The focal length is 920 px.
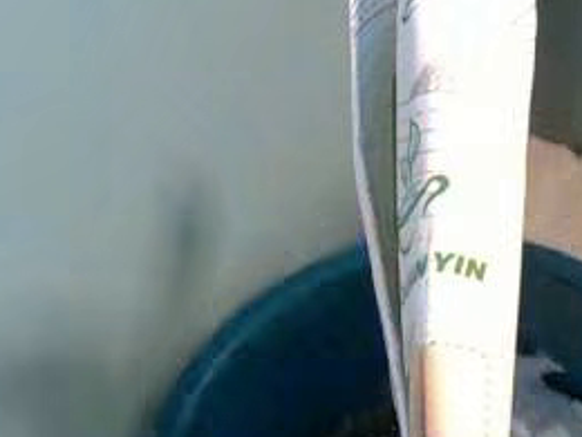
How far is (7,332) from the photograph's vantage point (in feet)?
1.168

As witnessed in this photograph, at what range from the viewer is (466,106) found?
0.268ft

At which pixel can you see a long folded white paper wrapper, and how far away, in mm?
[457,122], 81 mm

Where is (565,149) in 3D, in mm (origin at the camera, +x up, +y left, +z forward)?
(61, -241, 795)

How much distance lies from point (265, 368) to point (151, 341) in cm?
9.2

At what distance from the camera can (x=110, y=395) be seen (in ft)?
1.417

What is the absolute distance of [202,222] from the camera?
43.7cm

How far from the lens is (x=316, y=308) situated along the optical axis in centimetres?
51.6

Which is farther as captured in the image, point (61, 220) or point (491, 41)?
point (61, 220)

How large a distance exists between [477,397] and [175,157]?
1.122 ft

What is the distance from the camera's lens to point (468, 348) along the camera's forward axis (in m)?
0.070

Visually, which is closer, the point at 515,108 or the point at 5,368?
the point at 515,108

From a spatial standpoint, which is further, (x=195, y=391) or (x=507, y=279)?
(x=195, y=391)

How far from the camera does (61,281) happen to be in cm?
37.1

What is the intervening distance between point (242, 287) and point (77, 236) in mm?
142

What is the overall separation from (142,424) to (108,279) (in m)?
0.108

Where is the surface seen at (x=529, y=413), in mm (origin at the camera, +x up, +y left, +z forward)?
(-120, -146, 543)

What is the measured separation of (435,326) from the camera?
70 millimetres
